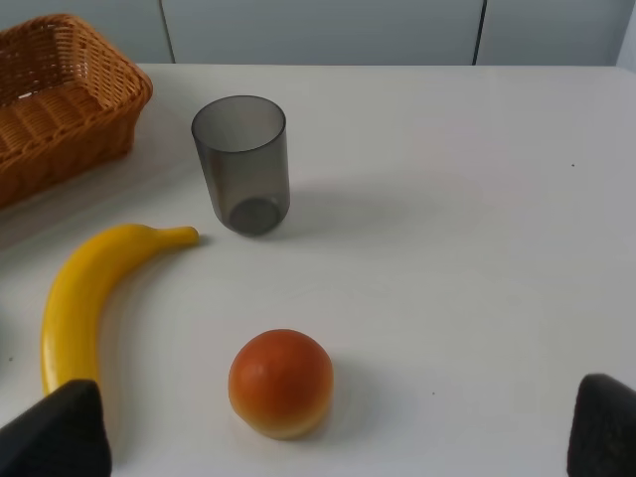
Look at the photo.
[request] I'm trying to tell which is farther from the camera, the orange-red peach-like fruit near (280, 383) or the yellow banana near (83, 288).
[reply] The yellow banana
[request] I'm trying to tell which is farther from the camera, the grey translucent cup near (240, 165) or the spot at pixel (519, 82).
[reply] The spot at pixel (519, 82)
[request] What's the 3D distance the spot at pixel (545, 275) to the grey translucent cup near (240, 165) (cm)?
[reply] 25 cm
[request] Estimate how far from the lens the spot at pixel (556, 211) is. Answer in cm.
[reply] 51 cm
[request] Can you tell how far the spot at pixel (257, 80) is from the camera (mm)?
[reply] 652 mm
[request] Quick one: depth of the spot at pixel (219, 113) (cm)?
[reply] 47 cm
